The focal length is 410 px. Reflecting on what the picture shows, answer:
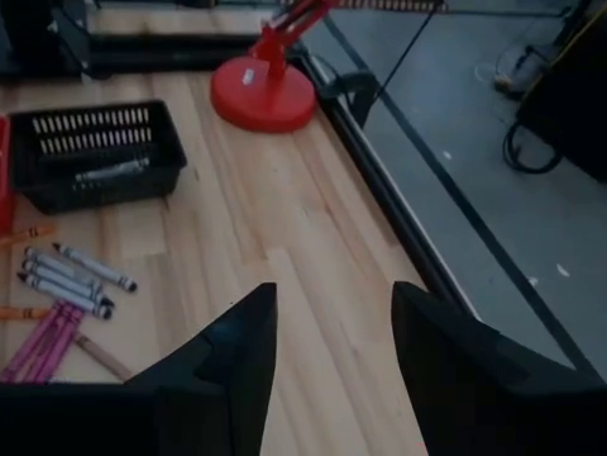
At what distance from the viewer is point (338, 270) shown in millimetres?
433

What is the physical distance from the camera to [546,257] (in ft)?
5.810

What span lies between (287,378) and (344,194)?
9.36 inches

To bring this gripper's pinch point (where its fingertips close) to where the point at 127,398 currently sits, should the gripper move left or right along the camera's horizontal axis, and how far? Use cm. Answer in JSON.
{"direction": "left", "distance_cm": 2.4}

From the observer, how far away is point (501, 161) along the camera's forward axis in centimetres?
214.5

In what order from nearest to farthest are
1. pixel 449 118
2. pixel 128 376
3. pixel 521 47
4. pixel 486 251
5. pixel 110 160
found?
1. pixel 128 376
2. pixel 110 160
3. pixel 486 251
4. pixel 449 118
5. pixel 521 47

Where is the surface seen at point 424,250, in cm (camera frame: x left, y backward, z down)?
(-13.2, -45.3, 2.4)

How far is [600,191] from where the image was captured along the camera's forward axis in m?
2.149

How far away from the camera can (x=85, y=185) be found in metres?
0.380

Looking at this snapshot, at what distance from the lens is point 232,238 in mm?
430

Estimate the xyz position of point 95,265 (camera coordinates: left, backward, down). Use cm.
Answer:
(19.1, -37.2, 3.4)

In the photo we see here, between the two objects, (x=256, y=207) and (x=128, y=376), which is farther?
(x=256, y=207)

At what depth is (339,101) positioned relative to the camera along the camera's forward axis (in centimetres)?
59.1

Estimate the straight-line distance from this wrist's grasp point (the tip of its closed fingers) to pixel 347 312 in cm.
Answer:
30.3

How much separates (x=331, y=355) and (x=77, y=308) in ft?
0.742

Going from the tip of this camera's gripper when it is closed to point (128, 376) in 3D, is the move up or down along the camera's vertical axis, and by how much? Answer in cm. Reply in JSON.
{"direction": "down", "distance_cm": 10.0}

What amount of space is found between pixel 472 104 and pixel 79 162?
8.051ft

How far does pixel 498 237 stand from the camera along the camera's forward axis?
178.8 cm

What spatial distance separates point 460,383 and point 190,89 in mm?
579

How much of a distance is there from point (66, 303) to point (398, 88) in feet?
7.756

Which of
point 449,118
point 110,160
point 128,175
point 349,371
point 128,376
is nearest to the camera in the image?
point 128,376

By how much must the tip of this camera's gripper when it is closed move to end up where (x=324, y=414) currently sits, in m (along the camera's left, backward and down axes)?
(-0.008, -0.229, 0.136)

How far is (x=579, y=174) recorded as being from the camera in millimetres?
2213

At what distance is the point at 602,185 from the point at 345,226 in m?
2.326

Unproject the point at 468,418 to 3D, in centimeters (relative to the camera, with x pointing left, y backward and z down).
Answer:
(-2.7, -6.8, 3.2)

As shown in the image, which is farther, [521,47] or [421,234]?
[521,47]
